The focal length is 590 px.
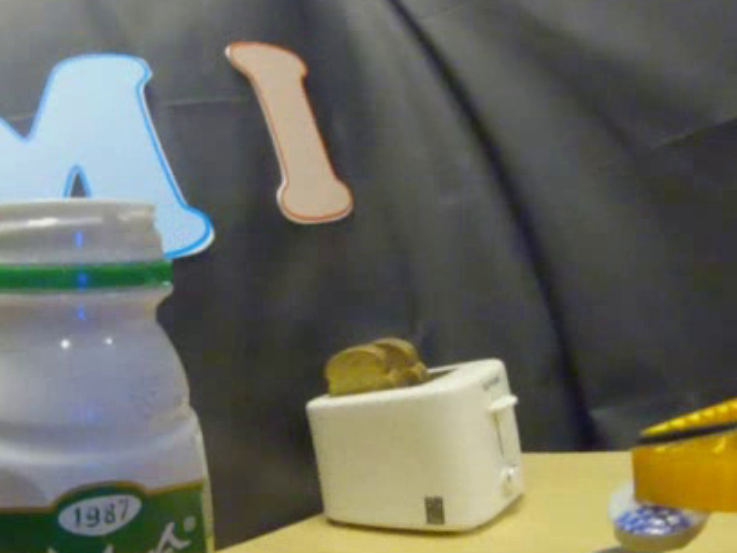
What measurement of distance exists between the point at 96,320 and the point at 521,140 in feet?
3.049

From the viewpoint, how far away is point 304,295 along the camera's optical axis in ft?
2.489

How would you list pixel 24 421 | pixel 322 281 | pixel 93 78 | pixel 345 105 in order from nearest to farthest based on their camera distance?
pixel 24 421 → pixel 93 78 → pixel 322 281 → pixel 345 105

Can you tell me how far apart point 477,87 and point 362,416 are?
65.9 cm

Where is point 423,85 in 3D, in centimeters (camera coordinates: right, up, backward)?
(13.0, 36.8, -98.8)

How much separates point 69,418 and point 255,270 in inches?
25.45

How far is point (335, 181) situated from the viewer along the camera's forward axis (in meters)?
0.860

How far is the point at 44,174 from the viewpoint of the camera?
56.6 cm

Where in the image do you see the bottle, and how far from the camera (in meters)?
(73, 503), 0.075 meters

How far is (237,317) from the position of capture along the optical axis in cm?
67.6

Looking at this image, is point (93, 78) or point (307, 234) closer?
point (93, 78)

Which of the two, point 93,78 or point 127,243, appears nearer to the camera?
point 127,243

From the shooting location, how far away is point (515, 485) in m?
0.568

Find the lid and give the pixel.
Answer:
[654, 524]

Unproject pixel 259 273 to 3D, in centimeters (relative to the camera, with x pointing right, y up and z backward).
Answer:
(-13.8, 0.3, -71.8)

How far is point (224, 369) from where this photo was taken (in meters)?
0.644

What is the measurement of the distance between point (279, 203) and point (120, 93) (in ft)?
0.880

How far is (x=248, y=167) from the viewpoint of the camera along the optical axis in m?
0.760

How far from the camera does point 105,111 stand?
2.097 ft
